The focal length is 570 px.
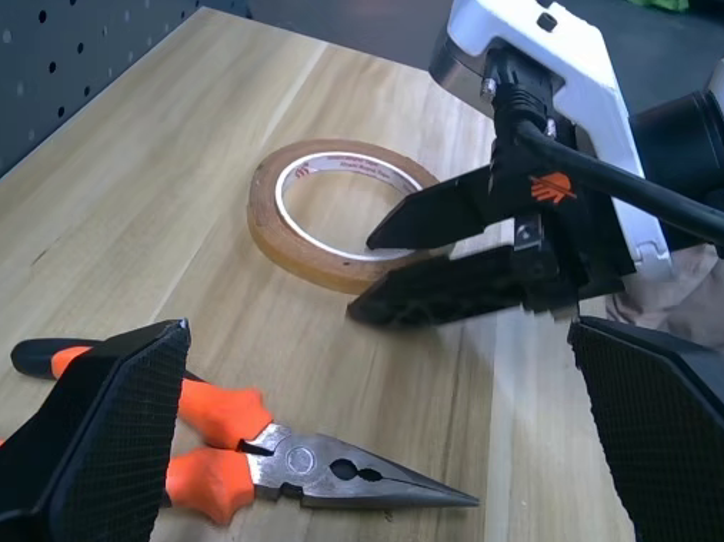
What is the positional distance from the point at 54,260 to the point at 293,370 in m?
0.111

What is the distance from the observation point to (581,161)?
123 millimetres

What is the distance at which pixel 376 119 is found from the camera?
1.195ft

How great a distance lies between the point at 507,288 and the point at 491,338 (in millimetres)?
54

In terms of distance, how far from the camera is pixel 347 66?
40.9 cm

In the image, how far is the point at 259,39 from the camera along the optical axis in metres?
0.411

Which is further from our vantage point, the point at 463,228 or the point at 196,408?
the point at 463,228

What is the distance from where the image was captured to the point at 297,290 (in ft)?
0.813

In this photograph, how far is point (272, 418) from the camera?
0.191 metres

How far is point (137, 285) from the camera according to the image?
9.07 inches

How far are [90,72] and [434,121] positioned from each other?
0.209 meters

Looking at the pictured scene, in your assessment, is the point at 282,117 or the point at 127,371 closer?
the point at 127,371

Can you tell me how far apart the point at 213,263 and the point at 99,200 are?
65mm

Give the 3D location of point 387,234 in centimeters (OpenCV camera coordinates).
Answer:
(1.2, -1.7, 26.5)

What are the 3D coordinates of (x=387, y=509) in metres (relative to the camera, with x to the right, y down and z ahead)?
(0.009, 0.081, 0.188)

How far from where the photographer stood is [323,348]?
229 millimetres

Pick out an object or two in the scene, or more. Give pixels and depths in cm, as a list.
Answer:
- tape (334, 210): 29.0 cm
- pliers (250, 454): 18.2 cm

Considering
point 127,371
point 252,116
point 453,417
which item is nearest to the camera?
point 127,371
